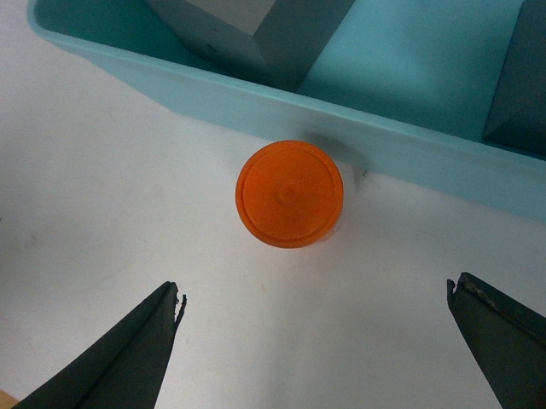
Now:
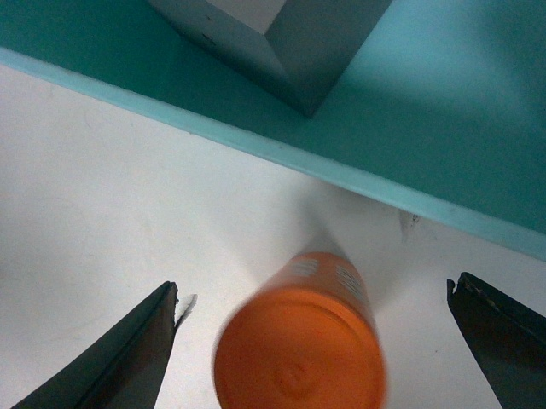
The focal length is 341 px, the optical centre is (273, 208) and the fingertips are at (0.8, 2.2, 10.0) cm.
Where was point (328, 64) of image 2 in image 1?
[298, 62]
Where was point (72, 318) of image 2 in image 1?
[99, 271]
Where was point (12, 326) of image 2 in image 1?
[46, 283]
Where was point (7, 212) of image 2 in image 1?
[43, 189]
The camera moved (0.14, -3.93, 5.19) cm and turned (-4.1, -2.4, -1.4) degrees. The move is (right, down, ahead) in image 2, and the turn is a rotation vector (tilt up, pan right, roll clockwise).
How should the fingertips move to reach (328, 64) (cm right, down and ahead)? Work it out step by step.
Match in image 1: (298, 62)
Lens distortion: small
Corrected for the turn = (298, 62) rotated by (4.1, 2.4, 1.4) degrees = (318, 32)
Parallax in y = 32 - 64 = -32 px
Pixels from centre = 32 - 208 = -176 px
Depth = (focal length * move down - pixels from centre * move ahead) / parallax = (341 * (-3.93) - (-176) * 5.19) / (-32) = (-1340.13 - (-913.44)) / (-32) = -426.69 / (-32) = 13.3 cm
Right of the camera = (x - centre x) * depth / focal length = (328 - 273) * 13.3 / 341 = 2.1 cm
Down from the camera = (y - centre y) * depth / focal length = (64 - 208) * 13.3 / 341 = -5.6 cm
From the fingertips = (right, down, depth) - fingertips = (2.1, -5.6, 13.3) - (0.8, 2.2, 10.0) = (1.3, -7.8, 3.3) cm
If I closed now, would that point be between the fingertips? no
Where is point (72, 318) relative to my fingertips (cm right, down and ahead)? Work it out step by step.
Match in image 1: (99, 271)
Lens distortion: small
Corrected for the turn = (99, 271) rotated by (4.1, 2.4, 1.4) degrees = (117, 241)
Parallax in y = 241 - 318 = -77 px
Pixels from centre = 241 - 208 = 33 px
Depth = (focal length * move down - pixels from centre * move ahead) / parallax = (341 * (-3.93) - 33 * 5.19) / (-77) = (-1340.13 - 171.27) / (-77) = -1511.4 / (-77) = 19.6 cm
Right of the camera: about -11.7 cm
Down from the camera: about 6.4 cm
From the fingertips = (right, down, depth) - fingertips = (-11.7, 6.4, 19.6) - (0.8, 2.2, 10.0) = (-12.5, 4.2, 9.6) cm
If I closed now, would that point be between the fingertips? no
